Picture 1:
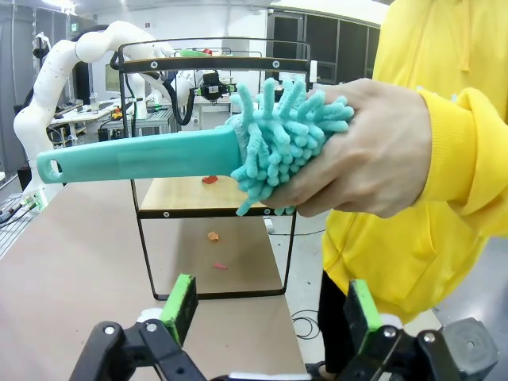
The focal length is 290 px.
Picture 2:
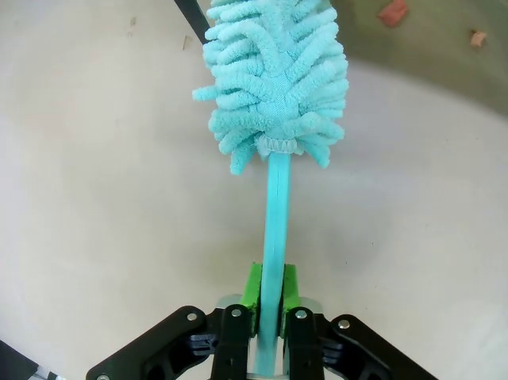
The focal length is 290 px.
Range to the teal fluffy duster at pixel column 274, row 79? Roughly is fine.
Roughly 105 mm from the viewpoint.

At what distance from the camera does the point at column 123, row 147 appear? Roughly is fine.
About 227 mm from the camera.

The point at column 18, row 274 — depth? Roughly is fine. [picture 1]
495 mm, roughly.

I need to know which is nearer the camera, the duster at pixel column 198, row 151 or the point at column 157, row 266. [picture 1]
The duster at pixel column 198, row 151 sits closer.

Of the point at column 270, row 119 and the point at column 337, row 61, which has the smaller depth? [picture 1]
The point at column 270, row 119 is closer.

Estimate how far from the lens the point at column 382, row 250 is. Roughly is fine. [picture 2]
202 mm or so.

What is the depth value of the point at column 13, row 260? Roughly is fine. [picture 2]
277 mm, roughly.

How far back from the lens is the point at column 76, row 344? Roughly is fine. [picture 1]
Its depth is about 343 mm.

